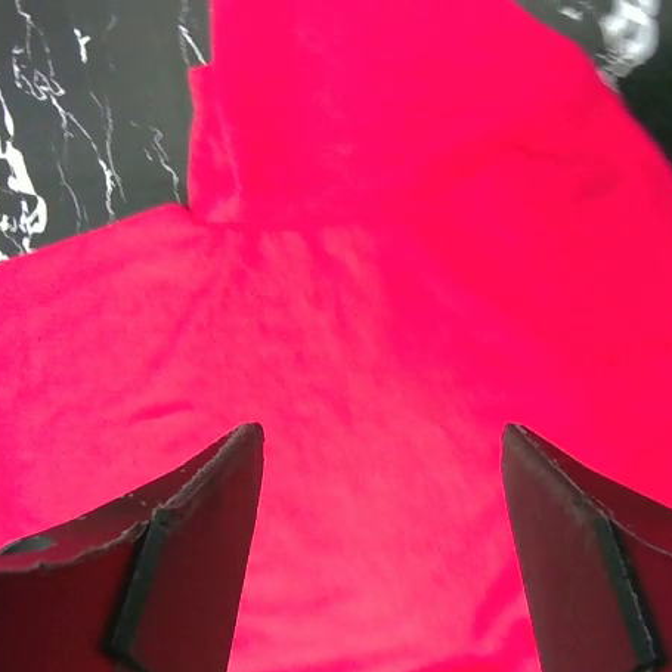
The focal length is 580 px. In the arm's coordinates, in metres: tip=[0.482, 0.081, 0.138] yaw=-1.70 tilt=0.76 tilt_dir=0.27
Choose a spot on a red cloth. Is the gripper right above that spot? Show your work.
Red cloth: at (434, 244)
Spot straight below the gripper: (476, 357)
Offset right in the picture ≈ -0.019 m
Offset up in the picture ≈ 0.050 m
Picture right, in the arm's axes = (cos(yaw), sin(yaw)) = (cos(-1.70), sin(-1.70)) = (-0.129, -0.992)
Picture up, in the arm's axes = (-sin(yaw), cos(yaw)) = (0.992, -0.129)
Move = offset right × picture right + offset up × picture up = -0.019 × (-0.129, -0.992) + 0.050 × (0.992, -0.129) = (0.052, 0.012) m
New position = tip + move = (0.482, 0.081) + (0.052, 0.012) = (0.534, 0.093) m
Length of the move = √(0.052² + 0.012²) = 0.053 m
Lined up (within 0.02 m)? 0.053 ≥ 0.02, so no
